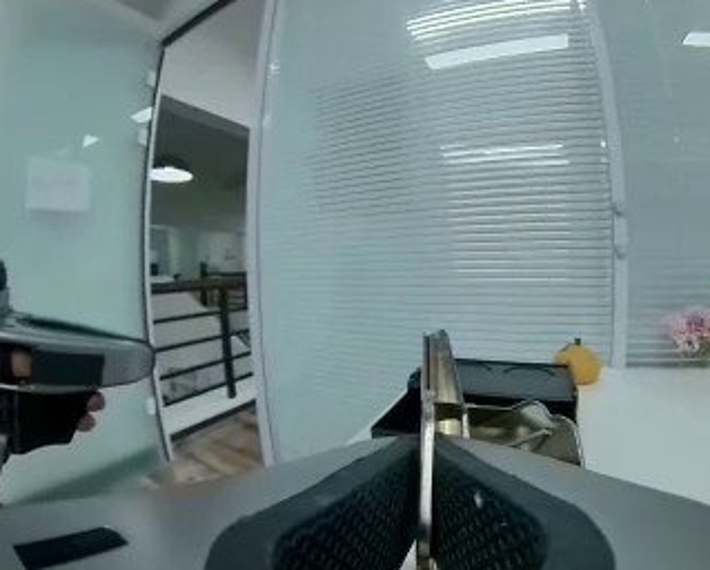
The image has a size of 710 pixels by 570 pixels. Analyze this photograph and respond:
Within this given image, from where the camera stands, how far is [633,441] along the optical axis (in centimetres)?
33.8

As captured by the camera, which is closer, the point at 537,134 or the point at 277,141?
the point at 537,134

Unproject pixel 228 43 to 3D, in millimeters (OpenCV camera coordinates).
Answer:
(-964, -1697, 2066)

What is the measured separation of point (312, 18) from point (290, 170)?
0.584 m

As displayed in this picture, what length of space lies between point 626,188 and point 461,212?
395 millimetres

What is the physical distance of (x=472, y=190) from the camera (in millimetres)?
773

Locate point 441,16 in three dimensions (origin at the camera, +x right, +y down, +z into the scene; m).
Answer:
(0.225, -0.778, 0.787)

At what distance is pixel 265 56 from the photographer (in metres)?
1.129

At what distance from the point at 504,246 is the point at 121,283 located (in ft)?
5.773

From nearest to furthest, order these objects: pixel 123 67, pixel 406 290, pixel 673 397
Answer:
pixel 673 397 → pixel 406 290 → pixel 123 67

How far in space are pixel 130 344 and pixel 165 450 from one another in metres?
2.003

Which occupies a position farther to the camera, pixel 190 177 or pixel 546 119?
pixel 190 177

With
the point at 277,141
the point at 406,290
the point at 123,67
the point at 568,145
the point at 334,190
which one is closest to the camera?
the point at 568,145

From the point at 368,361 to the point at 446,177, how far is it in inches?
21.67

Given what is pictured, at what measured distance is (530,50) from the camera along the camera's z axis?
0.668 meters

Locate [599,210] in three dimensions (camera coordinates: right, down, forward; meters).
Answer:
(0.542, -0.166, 0.618)

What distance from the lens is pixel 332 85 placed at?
0.987 metres

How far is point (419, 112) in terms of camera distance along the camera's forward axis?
2.747 feet

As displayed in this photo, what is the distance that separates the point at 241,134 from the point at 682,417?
289.4 centimetres

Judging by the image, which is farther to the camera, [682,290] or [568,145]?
[568,145]

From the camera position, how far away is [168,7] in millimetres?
1605

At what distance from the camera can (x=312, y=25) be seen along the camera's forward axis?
1032 millimetres

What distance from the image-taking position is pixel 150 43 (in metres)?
1.590
